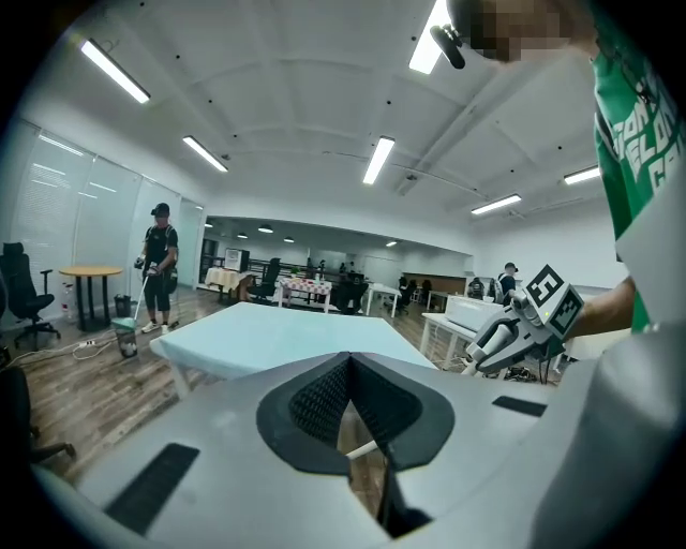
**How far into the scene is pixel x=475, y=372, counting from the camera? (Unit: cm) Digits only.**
20.5

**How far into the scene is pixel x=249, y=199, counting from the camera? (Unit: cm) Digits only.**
356.8

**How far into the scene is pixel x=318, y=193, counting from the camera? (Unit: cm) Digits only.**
376.8

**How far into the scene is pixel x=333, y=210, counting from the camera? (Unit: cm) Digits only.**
384.8

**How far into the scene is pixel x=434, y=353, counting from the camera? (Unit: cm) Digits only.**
225.7

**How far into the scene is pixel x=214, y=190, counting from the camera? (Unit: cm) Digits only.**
340.7

